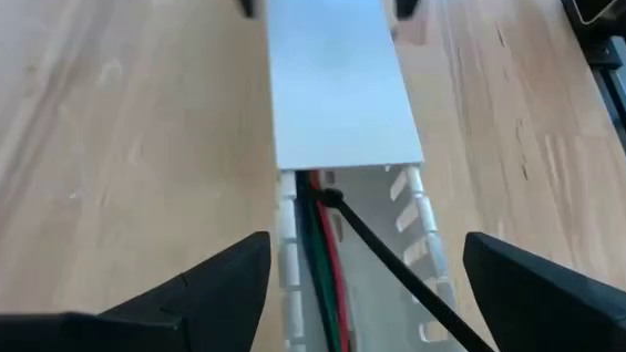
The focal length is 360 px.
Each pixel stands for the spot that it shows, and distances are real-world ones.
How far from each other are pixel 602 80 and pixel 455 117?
0.112m

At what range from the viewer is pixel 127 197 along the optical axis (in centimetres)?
15.8

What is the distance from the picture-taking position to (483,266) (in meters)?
0.083

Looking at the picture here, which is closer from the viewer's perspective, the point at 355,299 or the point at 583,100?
the point at 355,299

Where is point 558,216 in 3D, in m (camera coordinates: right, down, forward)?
(0.124, 0.020, 0.174)

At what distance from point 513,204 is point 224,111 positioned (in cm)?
15.2

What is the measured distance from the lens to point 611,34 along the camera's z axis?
22.4 centimetres

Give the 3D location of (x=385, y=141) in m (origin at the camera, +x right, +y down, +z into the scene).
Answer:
(0.025, -0.012, 0.123)

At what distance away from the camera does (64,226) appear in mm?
150

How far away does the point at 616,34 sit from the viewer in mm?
221

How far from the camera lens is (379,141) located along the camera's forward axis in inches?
4.84

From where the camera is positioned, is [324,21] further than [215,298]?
Yes

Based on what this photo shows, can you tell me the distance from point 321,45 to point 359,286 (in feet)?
0.324

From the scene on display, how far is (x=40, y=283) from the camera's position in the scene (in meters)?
0.139

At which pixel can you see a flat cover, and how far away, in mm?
(335, 75), 135 mm

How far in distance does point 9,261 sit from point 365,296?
5.54 inches

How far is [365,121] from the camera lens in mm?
126

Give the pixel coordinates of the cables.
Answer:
[326,261]

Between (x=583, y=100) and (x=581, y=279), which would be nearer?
(x=581, y=279)
